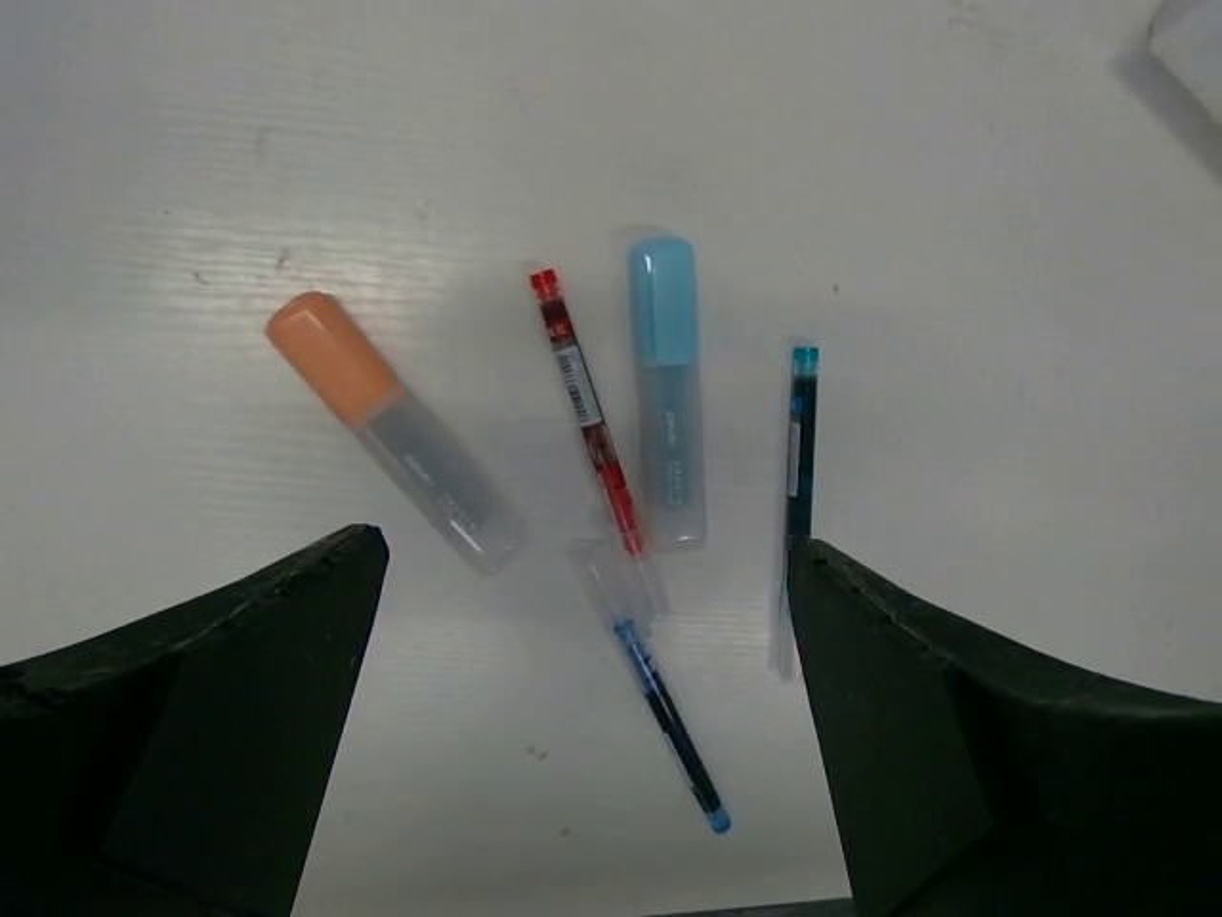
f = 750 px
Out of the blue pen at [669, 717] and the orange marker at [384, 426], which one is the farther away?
blue pen

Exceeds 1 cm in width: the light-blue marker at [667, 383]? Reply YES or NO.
YES.

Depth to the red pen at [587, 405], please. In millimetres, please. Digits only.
276

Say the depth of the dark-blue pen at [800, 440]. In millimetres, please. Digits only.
300

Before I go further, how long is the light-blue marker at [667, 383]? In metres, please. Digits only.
0.119

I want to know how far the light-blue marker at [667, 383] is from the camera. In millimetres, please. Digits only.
275

